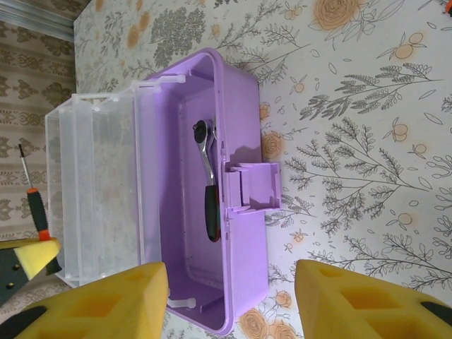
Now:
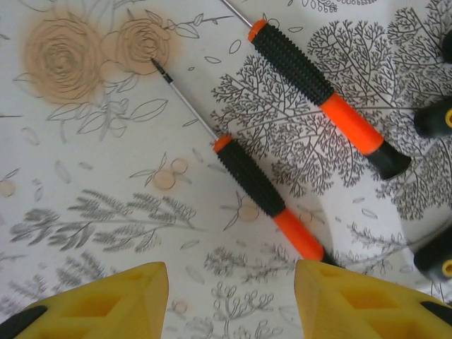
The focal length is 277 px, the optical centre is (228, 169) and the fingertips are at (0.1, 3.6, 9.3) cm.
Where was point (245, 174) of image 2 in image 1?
out of view
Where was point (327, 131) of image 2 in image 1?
out of view
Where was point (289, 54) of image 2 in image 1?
out of view
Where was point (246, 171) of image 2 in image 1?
out of view
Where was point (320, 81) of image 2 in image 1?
out of view
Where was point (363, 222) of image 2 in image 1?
out of view
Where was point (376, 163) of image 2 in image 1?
out of view
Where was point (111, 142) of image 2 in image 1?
[364, 39]
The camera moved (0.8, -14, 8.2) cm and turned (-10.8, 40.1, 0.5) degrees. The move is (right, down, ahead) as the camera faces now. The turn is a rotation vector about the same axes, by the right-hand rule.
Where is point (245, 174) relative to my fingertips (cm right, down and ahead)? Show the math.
In image 1: out of view, so can't triangulate
Depth by eye ≈ 13.3 cm
Right of the camera = (x - centre x) · depth / focal length = (245 - 228) · 13.3 / 277 = 0.8 cm
Down from the camera = (y - centre y) · depth / focal length = (174 - 169) · 13.3 / 277 = 0.2 cm
From the fingertips = (right, down, depth) - fingertips = (0.8, 0.2, 13.3) - (0.1, 3.6, 9.3) = (0.7, -3.4, 4.0) cm
If I closed now, would that point be between the fingertips? no
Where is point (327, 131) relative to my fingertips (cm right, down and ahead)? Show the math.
In image 1: out of view, so can't triangulate
Depth by eye ≈ 13.7 cm
Right of the camera = (x - centre x) · depth / focal length = (327 - 228) · 13.7 / 277 = 4.9 cm
Down from the camera = (y - centre y) · depth / focal length = (131 - 169) · 13.7 / 277 = -1.9 cm
From the fingertips = (right, down, depth) - fingertips = (4.9, -1.9, 13.7) - (0.1, 3.6, 9.3) = (4.8, -5.5, 4.4) cm
If I closed now, would that point be between the fingertips? no
